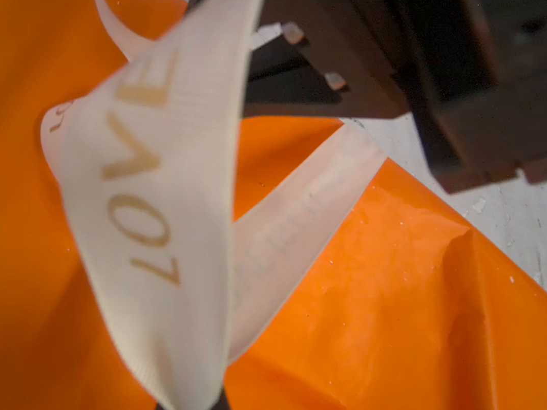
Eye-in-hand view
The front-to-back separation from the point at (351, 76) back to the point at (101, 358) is 2.0 in.
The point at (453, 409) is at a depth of 7.0 in.
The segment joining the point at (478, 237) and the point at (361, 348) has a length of 2.9 in.
